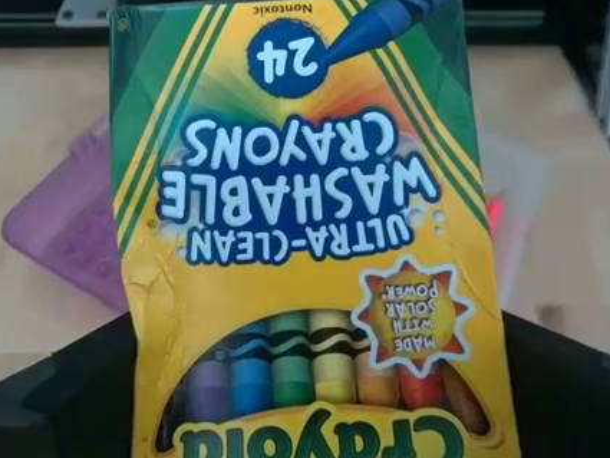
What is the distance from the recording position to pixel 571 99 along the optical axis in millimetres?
385

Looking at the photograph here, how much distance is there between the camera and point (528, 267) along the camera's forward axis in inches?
11.58

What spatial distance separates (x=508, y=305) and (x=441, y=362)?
0.716 feet

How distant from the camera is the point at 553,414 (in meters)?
0.08

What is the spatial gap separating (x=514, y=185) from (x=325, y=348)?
289 millimetres

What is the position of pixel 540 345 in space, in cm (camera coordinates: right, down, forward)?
(4.0, 2.0, 8.1)

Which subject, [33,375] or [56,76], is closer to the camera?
[33,375]

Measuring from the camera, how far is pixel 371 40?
0.294 ft

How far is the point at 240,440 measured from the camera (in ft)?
0.25

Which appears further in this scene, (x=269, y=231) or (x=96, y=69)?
(x=96, y=69)

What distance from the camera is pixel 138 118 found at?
0.277 ft

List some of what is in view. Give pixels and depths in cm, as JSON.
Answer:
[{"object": "brand name", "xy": [320, 444], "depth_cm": 7.8}]

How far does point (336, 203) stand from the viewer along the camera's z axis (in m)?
0.09

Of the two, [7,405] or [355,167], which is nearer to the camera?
[7,405]

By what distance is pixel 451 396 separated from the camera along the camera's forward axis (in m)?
0.08

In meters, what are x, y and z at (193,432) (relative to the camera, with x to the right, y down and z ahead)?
(-0.019, 0.035, 0.077)

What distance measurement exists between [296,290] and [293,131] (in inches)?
1.15

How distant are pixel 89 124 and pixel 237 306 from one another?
32.5 centimetres
